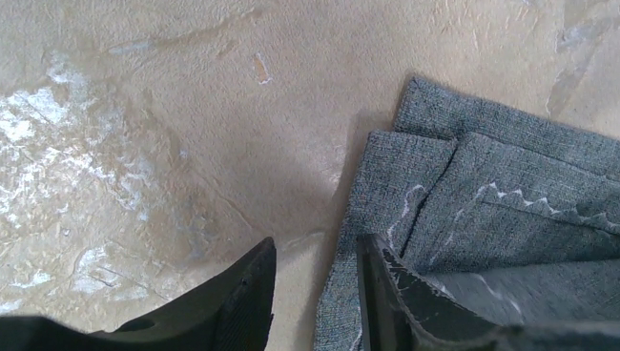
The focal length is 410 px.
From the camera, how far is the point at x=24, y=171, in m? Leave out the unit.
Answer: 0.121
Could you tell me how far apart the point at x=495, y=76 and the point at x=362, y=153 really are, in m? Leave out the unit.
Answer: 0.064
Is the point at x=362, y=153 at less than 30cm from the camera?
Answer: Yes
